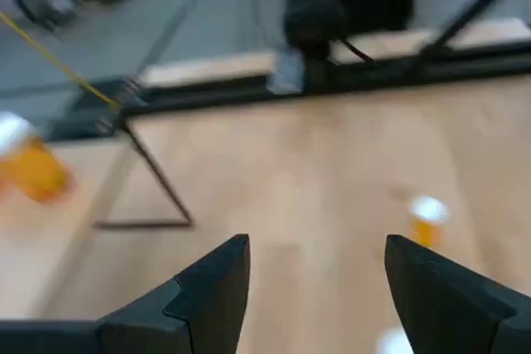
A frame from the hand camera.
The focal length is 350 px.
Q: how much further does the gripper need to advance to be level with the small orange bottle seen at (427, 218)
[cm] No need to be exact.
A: 20 cm
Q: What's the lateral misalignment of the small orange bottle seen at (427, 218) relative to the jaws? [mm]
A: 121 mm to the right
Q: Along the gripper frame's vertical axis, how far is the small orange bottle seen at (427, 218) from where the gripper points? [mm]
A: 74 mm down
